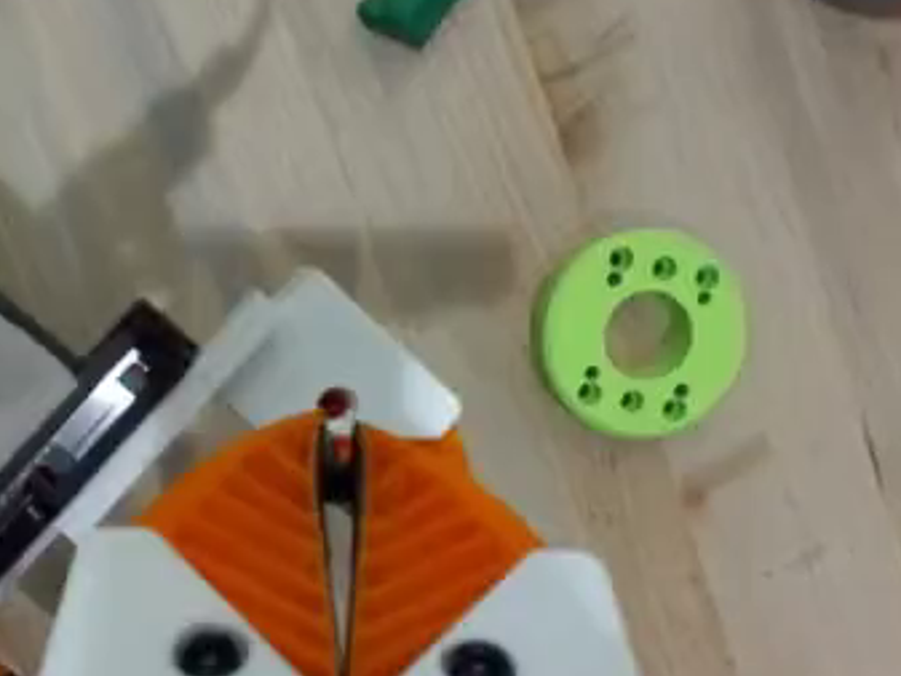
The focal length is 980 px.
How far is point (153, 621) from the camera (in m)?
0.14
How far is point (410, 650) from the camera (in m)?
0.14
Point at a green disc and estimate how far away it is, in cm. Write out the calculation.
Location: (642, 394)
Edge pixels: (536, 333), (744, 333)
Size in the image = 744 - 536 = 208 px
Actual size ≈ 8.9 cm
Depth = focal length · actual size / size in the image = 980 · 8.9 / 208 = 41.9 cm
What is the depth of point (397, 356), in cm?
24.2
